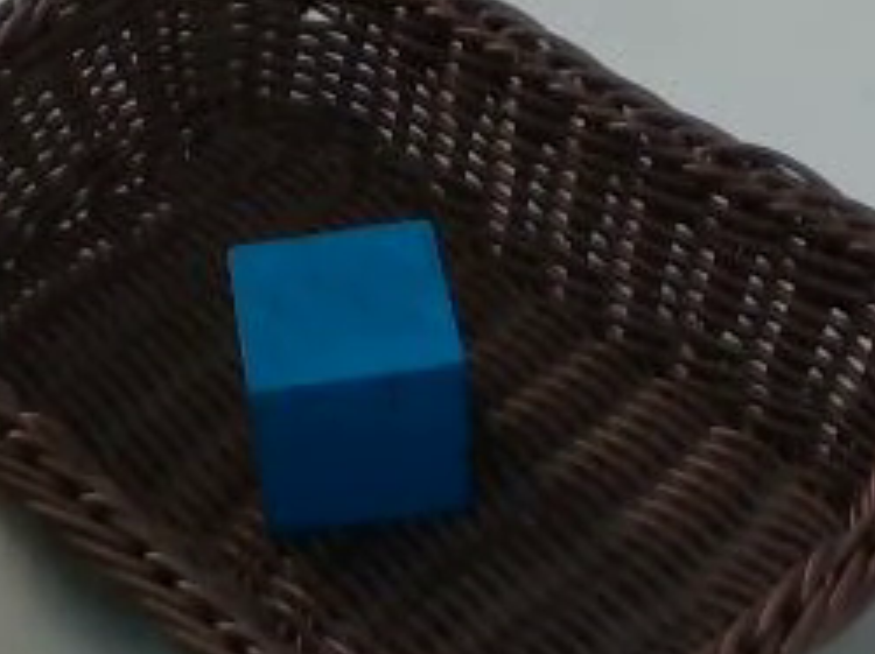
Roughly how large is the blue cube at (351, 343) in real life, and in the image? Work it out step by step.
Actual size ≈ 6.9 cm
Edges: (335, 231), (376, 518)
Size in pixels = √((376 - 335)² + (518 - 231)²) = 290 px
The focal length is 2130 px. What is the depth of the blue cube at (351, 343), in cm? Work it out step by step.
Distance = focal length · actual size / size in pixels = 2130 · 6.9 / 290 = 50.7 cm
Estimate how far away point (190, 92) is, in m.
0.610
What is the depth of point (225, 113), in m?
0.614
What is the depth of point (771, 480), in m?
0.510
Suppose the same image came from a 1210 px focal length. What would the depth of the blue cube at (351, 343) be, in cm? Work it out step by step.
Distance = focal length · actual size / size in pixels = 1210 · 6.9 / 290 = 28.8 cm
